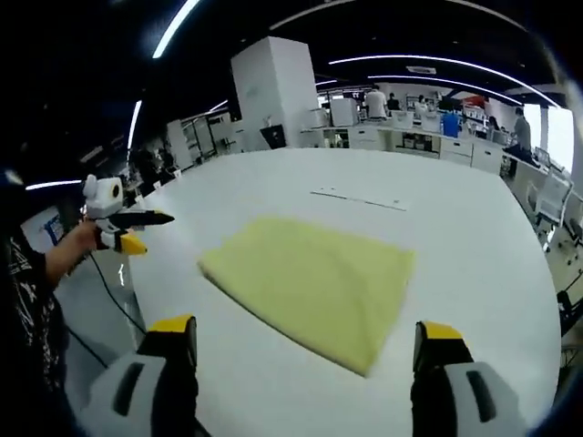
<question>Estimate depth: the surface at (285, 218). In metres, please.</question>
<answer>0.49 meters.</answer>
<question>Order the surface at (296, 248) and the surface at (233, 96) by distance to the camera: which is closest?</question>
<answer>The surface at (296, 248).</answer>
<question>depth from camera for the surface at (207, 107)
In metres, please.</question>
<answer>4.83 meters.</answer>
